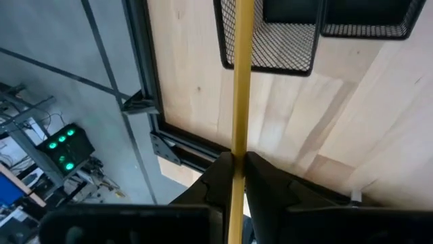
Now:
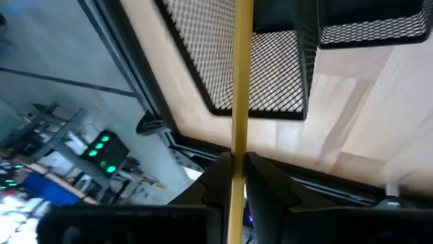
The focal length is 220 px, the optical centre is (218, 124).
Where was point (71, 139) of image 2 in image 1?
[30, 127]
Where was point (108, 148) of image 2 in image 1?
[71, 143]
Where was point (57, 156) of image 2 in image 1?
[11, 142]
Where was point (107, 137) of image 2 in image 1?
[73, 132]
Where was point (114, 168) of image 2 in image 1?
[72, 166]
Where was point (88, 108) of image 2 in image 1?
[60, 97]
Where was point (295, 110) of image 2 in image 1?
[300, 70]
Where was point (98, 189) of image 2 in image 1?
[49, 187]
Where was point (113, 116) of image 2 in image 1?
[85, 110]
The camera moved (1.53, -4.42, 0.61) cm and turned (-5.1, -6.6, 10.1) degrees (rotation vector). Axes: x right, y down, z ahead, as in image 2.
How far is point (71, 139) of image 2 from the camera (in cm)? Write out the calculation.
In image 1: (30, 127)
Lens distortion: small
Corrected for the turn = (30, 127) rotated by (5.1, 6.6, -10.1) degrees = (72, 136)
Shift in y = 136 - 139 = -3 px, too small to triangulate
Depth by eye ≈ 298.1 cm
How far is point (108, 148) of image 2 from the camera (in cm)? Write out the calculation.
In image 1: (71, 143)
Lens distortion: small
Corrected for the turn = (71, 143) rotated by (5.1, 6.6, -10.1) degrees = (109, 144)
Shift in y = 144 - 148 = -4 px, too small to triangulate
Depth by eye ≈ 294.0 cm
